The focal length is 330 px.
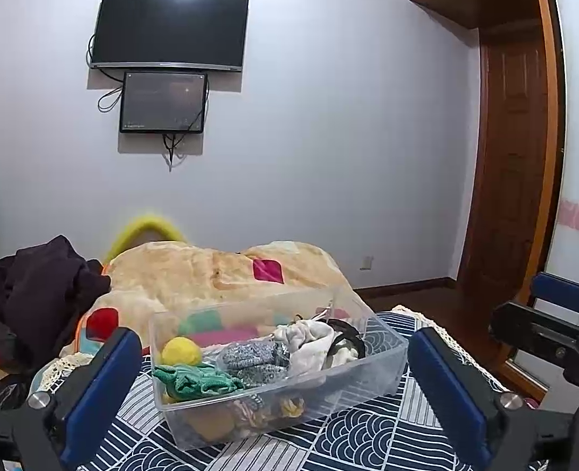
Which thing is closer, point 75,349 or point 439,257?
point 75,349

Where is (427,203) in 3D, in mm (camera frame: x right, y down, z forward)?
(957, -220, 2147)

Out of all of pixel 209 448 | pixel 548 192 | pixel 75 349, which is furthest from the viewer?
pixel 548 192

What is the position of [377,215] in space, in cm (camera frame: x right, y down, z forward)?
(54.9, -12.4, 201.3)

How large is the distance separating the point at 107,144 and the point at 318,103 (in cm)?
110.6

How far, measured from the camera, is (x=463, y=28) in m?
1.924

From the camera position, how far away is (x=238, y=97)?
1530mm

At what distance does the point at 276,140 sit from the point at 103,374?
166.3 cm

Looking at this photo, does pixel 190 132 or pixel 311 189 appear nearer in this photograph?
pixel 190 132

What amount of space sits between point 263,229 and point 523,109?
1.872 meters

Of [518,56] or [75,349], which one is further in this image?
[518,56]

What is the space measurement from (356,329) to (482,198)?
2.184 m

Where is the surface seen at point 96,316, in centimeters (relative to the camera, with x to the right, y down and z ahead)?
(-42.2, 17.9, 62.5)

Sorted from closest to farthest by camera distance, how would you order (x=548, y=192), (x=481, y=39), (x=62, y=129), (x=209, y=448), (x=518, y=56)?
1. (x=209, y=448)
2. (x=548, y=192)
3. (x=62, y=129)
4. (x=518, y=56)
5. (x=481, y=39)

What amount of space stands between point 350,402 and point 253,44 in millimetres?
1651

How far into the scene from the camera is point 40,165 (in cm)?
124.7

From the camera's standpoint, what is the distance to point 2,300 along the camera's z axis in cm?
58.2

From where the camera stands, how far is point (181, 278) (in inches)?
31.79

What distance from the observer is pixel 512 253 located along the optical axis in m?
1.849

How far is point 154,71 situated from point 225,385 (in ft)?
4.810

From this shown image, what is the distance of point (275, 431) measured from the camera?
292 millimetres

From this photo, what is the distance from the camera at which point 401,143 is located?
194.3 centimetres

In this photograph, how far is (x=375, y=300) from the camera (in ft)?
6.976
